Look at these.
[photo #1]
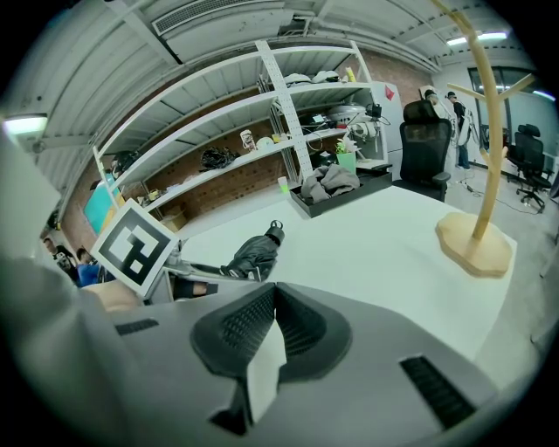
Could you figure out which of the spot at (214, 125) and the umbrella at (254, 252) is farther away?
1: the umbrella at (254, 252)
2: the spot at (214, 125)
2

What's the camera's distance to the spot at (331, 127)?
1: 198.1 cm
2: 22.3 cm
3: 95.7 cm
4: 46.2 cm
3

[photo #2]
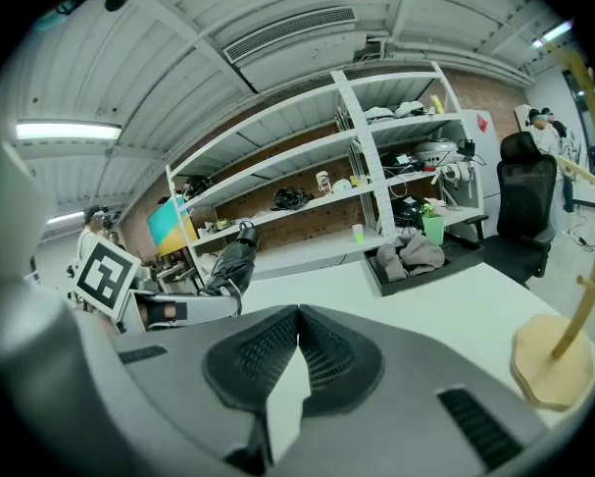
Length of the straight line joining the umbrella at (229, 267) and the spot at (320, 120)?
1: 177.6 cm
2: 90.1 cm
1

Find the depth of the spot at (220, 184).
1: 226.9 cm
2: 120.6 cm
2

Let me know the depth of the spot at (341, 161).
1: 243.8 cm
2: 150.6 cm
2

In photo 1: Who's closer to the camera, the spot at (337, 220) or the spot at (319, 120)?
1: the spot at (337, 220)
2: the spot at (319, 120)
1

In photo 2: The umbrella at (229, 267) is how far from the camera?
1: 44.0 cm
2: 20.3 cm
2

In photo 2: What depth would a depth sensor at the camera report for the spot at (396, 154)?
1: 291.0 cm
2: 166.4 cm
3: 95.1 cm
3

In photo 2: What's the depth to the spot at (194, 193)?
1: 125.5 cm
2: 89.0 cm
1

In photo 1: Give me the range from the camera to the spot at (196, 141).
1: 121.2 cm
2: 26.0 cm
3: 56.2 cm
1

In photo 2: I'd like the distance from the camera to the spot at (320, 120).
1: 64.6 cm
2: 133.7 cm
2

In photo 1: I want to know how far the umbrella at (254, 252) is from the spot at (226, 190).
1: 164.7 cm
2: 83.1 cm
1

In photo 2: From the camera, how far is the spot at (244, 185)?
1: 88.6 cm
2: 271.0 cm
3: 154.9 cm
3

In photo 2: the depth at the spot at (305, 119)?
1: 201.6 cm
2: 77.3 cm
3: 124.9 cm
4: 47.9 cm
3

